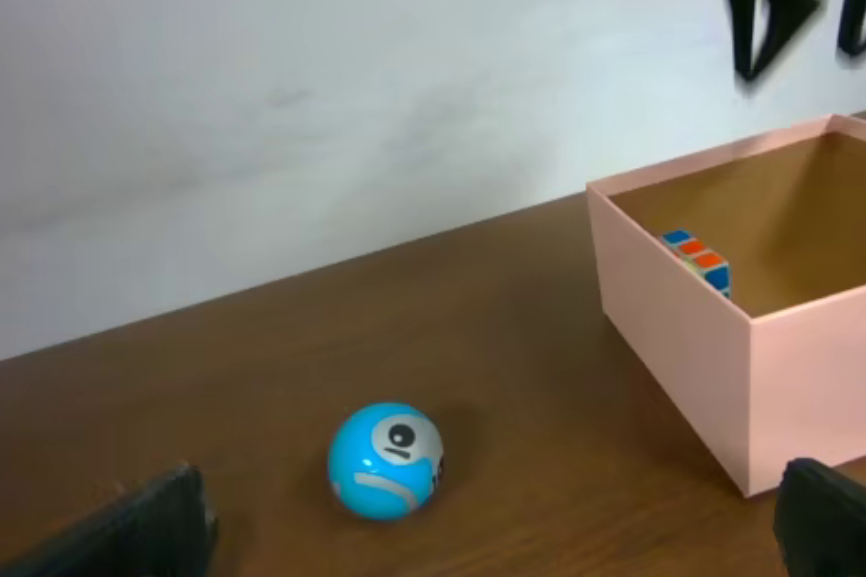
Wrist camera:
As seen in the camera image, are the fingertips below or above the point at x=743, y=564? above
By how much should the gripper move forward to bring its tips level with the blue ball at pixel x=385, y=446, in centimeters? 15.3
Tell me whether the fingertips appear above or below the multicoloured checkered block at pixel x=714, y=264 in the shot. below
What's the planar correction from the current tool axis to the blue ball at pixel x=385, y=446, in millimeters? 55 to the left, 125 down
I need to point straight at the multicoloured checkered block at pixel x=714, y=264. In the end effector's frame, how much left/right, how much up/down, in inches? 5.2 to the right, 3.1 down
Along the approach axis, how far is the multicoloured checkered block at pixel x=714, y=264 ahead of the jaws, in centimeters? 26.2
